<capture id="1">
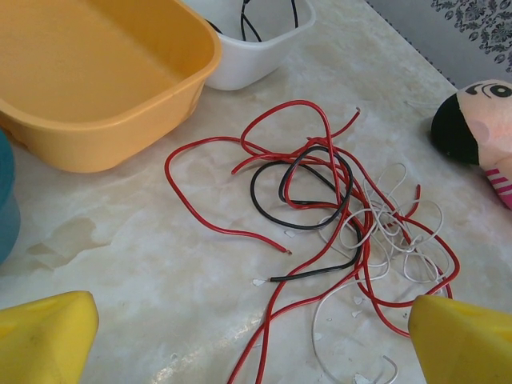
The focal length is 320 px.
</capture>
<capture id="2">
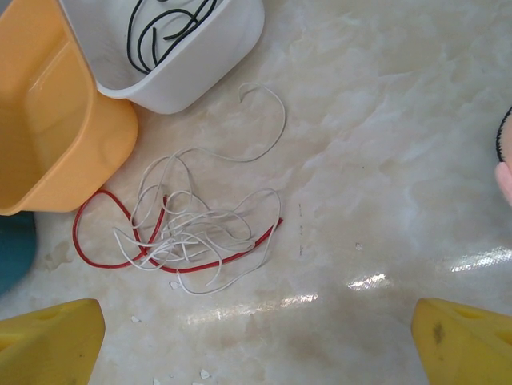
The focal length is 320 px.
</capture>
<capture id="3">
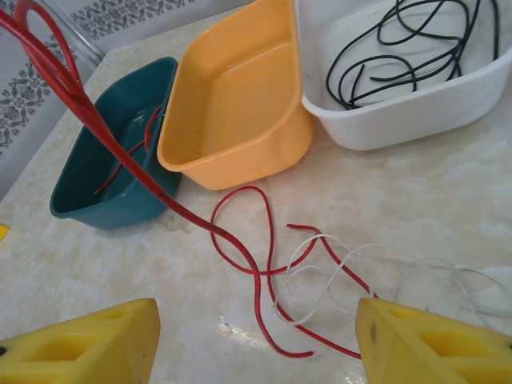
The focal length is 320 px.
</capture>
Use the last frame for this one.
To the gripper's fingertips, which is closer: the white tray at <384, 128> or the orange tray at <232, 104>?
The white tray

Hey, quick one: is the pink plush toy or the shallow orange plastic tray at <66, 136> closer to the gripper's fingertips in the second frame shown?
The pink plush toy

